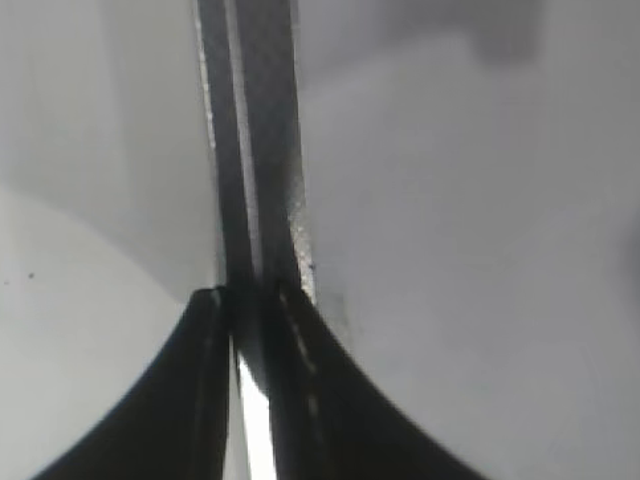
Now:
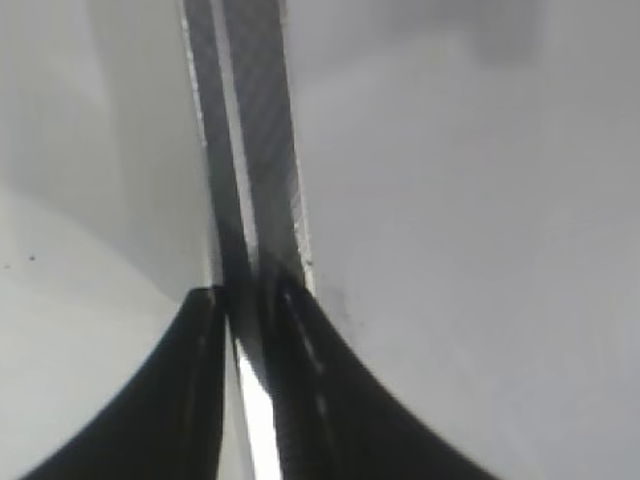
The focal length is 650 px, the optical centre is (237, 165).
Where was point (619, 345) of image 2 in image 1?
[607, 369]
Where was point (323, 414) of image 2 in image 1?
on the gripper
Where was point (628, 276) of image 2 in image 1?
[615, 301]
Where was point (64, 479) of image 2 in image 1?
on the gripper
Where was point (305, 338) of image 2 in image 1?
on the gripper
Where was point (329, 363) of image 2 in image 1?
on the gripper
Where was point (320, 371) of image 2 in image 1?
on the gripper
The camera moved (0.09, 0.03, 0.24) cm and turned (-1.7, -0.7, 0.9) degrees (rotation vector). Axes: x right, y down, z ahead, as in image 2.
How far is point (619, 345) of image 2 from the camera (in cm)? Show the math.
Match in image 1: (607, 369)
Lens distortion: small
With the camera's turn undone = (607, 369) rotated by (1.7, 0.7, -0.9) degrees = (617, 343)
Shift in x = 617 - 619 = -2 px, too small to triangulate
Depth: about 15.0 cm
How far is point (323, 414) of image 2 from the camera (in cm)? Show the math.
Match in image 1: it moves with the camera, so can't triangulate
Depth: about 7.8 cm
